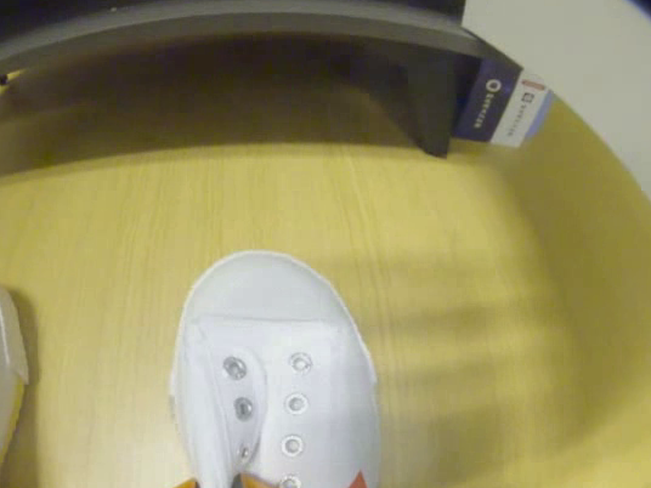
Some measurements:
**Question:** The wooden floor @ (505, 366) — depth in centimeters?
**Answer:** 19.5 cm.

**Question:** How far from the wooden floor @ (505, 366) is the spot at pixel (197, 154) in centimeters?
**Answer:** I get 25.0 cm.

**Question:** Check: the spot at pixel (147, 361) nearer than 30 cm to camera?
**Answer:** Yep

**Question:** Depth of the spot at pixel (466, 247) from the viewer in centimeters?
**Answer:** About 24.1 cm from the camera.

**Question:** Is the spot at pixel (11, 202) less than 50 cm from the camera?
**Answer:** Yep

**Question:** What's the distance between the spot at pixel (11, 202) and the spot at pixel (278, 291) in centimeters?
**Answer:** Around 22.6 cm, point to point.

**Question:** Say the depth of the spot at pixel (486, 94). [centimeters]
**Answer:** Its depth is about 27.5 cm.

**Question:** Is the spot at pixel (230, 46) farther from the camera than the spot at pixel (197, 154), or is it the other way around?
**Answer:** The spot at pixel (230, 46), I'd say.

